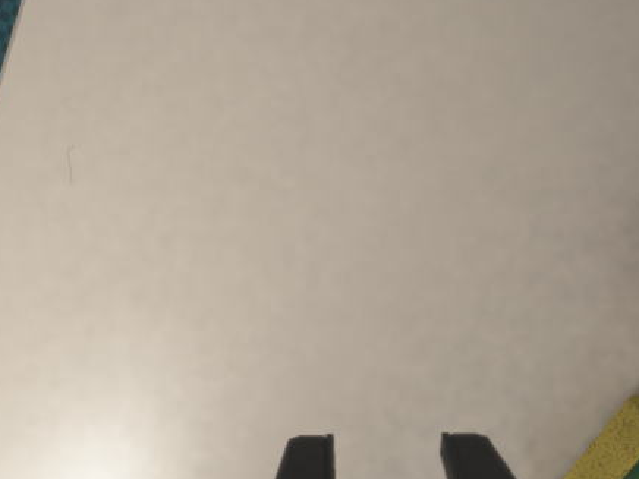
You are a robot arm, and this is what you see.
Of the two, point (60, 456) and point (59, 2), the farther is point (60, 456).
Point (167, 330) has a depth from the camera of 20.6 cm.
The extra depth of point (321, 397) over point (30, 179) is 3.3 cm.
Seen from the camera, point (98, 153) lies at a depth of 18.0 cm.
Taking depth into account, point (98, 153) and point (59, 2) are 4.5 cm apart.
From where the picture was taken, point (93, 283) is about 19.8 cm away.
